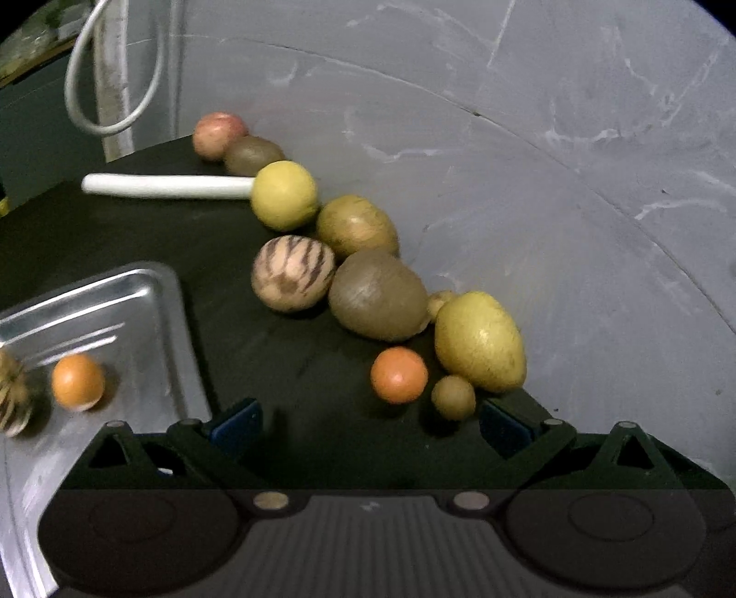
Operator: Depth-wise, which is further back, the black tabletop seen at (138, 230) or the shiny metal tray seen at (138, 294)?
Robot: the black tabletop
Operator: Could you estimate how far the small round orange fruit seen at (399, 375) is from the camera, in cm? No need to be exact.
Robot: roughly 19 cm
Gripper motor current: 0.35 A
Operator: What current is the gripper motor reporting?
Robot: 0.35 A
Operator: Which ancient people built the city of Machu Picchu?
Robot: The Inca built Machu Picchu.
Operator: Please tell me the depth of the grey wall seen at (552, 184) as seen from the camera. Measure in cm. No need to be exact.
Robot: roughly 16 cm
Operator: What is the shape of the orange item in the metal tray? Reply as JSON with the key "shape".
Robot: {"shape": "round"}
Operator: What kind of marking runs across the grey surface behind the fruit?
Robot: White, marble-like veins
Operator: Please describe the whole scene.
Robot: A group of fruit-like items in yellow, brown, orange and red lies on a dark tabletop beside a grey backdrop. A metal tray on the left holds an orange item and a striped one, and a white rod lies further back. Two dark gripper fingers reach in from the bottom of the view.
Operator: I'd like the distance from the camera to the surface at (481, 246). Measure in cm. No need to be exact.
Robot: roughly 21 cm
